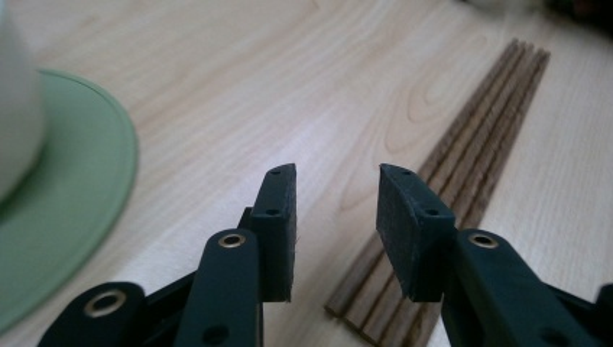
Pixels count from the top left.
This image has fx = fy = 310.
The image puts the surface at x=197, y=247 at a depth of 13.1 cm.
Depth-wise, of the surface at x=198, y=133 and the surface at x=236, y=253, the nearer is the surface at x=236, y=253.
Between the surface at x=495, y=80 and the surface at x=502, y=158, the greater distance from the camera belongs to the surface at x=495, y=80.
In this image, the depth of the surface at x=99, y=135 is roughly 15.5 cm.
